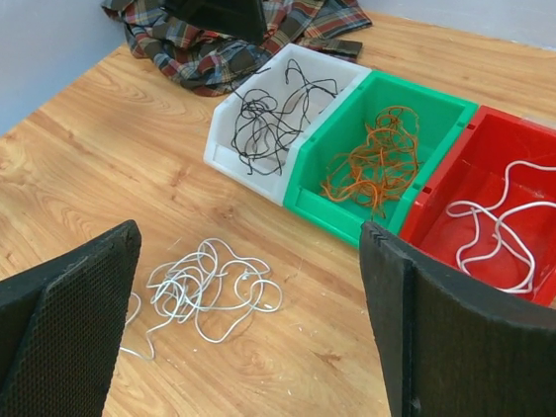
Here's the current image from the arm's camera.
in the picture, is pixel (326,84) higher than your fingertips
yes
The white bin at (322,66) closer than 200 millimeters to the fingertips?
no
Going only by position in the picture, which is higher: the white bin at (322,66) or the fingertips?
the white bin at (322,66)
